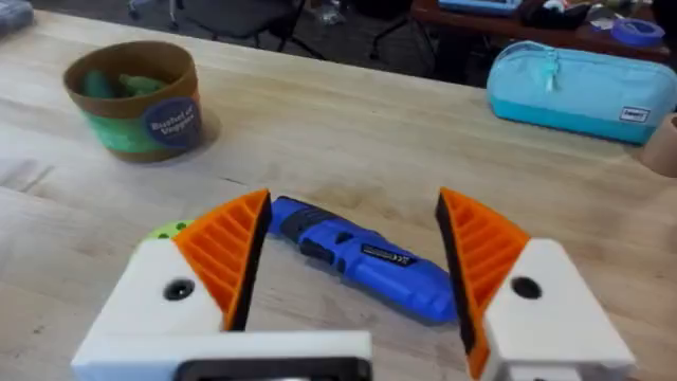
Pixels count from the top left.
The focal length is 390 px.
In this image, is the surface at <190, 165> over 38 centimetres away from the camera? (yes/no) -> yes
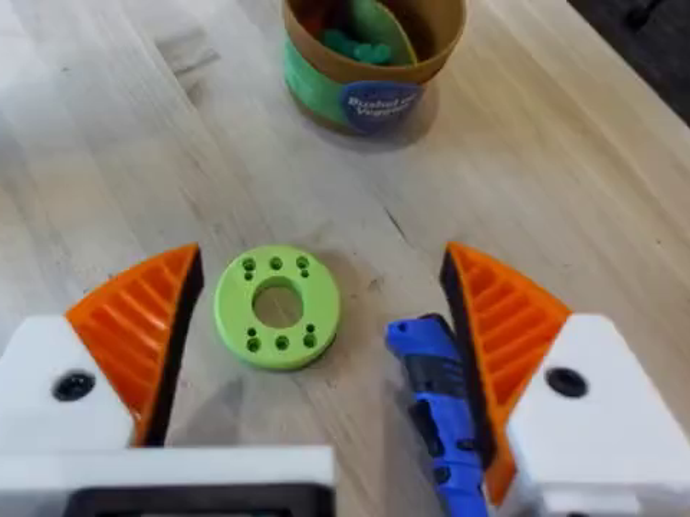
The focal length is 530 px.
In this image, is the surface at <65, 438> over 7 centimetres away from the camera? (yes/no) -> yes
